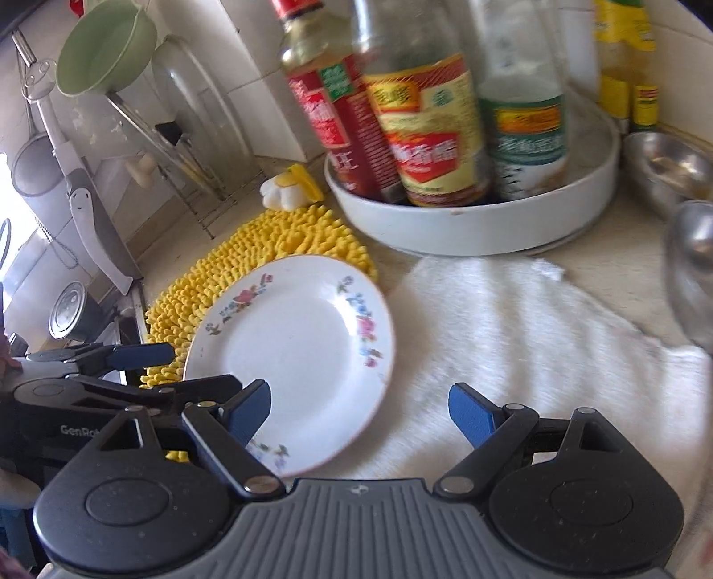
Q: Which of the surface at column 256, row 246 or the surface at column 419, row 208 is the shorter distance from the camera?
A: the surface at column 419, row 208
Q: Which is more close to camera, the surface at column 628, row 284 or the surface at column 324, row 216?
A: the surface at column 628, row 284
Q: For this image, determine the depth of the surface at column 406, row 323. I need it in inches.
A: roughly 8.8 inches
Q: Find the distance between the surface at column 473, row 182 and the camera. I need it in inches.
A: roughly 7.8 inches
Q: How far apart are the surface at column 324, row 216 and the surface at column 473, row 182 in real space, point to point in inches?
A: roughly 6.4 inches
